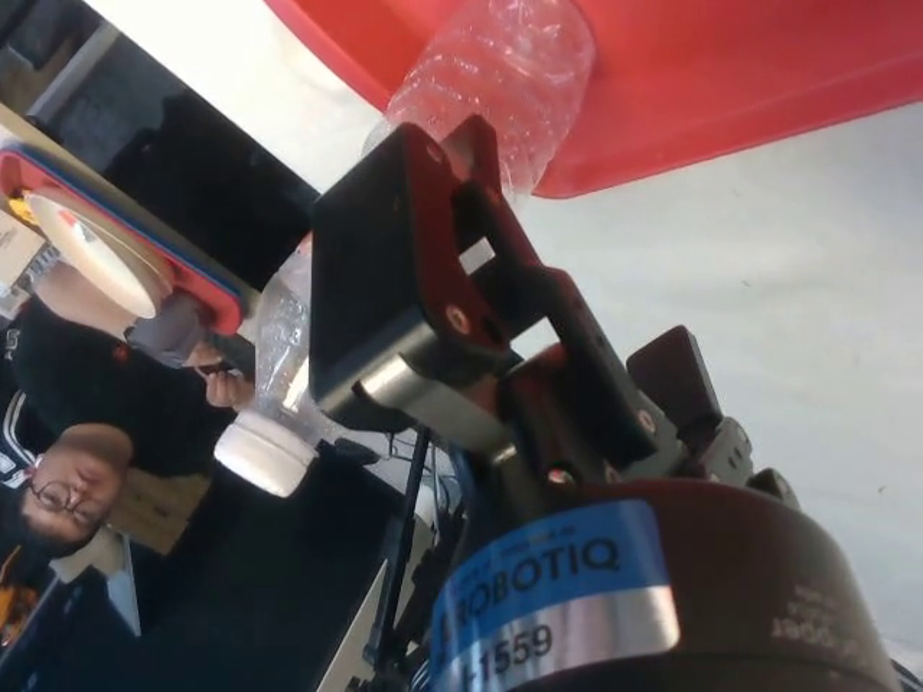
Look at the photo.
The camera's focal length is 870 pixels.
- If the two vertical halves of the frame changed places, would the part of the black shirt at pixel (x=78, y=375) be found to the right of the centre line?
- yes
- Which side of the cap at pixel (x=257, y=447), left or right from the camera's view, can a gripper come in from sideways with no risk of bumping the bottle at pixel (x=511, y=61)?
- left
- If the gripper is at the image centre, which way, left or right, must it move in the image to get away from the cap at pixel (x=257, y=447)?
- right
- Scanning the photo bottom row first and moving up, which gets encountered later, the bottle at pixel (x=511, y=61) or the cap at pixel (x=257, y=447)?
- the bottle
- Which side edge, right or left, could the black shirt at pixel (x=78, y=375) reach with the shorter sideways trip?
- left
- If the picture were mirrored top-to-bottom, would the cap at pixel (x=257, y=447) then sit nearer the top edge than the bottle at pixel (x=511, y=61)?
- yes
